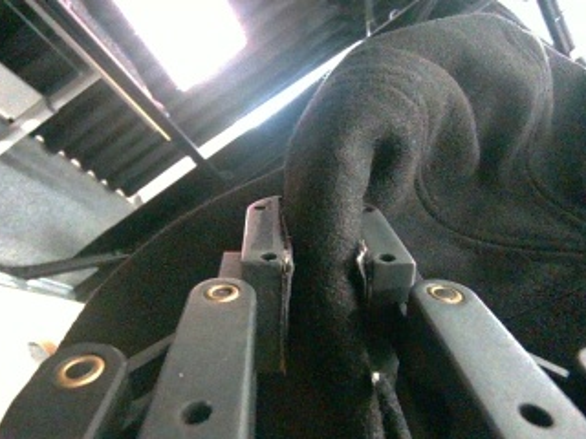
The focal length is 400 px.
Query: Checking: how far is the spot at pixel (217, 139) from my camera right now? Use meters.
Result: 2.40
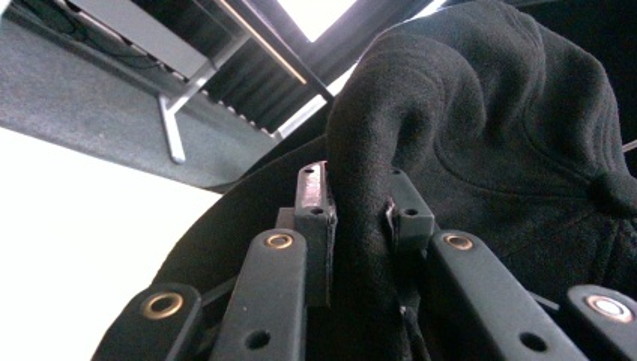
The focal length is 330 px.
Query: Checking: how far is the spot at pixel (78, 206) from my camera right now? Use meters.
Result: 0.35
